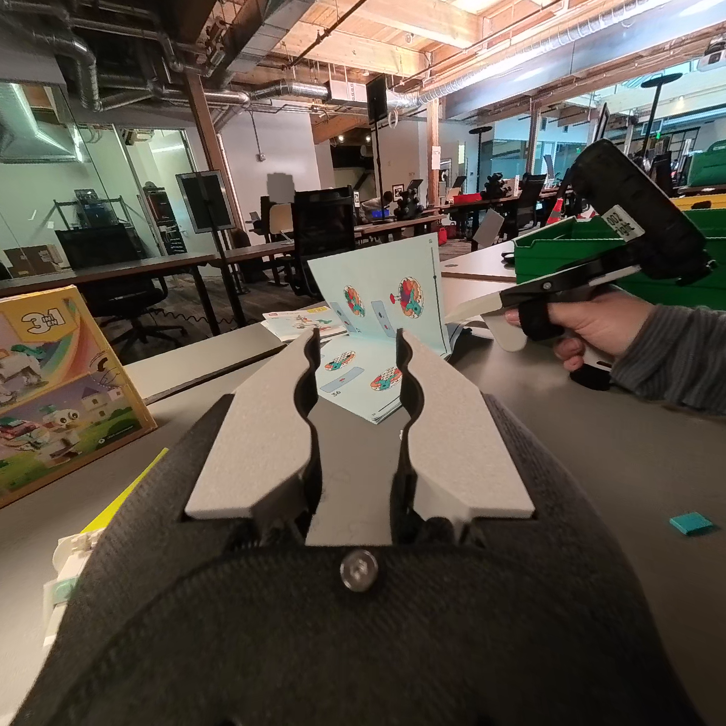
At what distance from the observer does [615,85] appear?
195.34 inches

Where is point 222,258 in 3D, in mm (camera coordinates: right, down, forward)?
(-871, -649, 1884)

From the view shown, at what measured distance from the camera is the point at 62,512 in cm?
22.1

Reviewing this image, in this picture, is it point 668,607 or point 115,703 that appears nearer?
point 115,703

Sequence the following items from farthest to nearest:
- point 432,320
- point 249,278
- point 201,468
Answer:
point 249,278 → point 432,320 → point 201,468

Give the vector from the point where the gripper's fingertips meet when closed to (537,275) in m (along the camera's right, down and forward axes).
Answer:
(0.258, -0.115, 0.299)

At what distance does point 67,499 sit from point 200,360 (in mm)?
242

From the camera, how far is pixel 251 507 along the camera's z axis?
0.207 ft

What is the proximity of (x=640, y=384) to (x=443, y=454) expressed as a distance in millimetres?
247

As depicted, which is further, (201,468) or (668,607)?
(668,607)

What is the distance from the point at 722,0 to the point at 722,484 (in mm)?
6630

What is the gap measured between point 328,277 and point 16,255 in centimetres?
623.4

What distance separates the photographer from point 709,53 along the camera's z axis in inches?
161.61

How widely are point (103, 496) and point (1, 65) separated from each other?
5.251 metres

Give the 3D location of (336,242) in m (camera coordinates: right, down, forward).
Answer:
(-0.186, -0.852, 2.154)

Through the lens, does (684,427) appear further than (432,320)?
No

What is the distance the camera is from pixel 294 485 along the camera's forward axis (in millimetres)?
68

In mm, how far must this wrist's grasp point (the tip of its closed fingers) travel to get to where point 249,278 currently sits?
5338

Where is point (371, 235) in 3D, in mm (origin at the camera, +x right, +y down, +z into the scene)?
(79, -1182, 2822)

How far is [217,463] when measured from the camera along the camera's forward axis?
0.237 ft

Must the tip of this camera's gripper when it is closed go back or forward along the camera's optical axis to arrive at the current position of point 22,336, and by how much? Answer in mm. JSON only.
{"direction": "forward", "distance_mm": 69}

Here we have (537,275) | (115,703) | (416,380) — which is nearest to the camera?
(115,703)

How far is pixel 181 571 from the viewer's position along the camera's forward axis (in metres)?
0.053

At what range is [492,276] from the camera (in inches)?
26.01

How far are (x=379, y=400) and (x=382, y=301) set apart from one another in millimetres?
122

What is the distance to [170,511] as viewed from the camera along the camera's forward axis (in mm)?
62

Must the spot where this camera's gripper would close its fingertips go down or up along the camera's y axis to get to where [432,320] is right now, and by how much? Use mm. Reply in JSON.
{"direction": "up", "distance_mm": 30}
